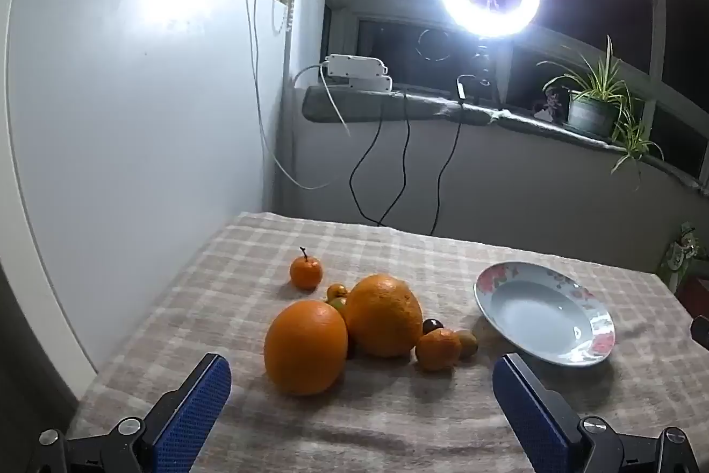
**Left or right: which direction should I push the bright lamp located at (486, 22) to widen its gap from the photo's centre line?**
right

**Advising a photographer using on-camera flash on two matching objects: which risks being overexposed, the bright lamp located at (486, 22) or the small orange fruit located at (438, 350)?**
the small orange fruit

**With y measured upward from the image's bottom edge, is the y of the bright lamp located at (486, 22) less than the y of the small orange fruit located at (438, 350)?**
no

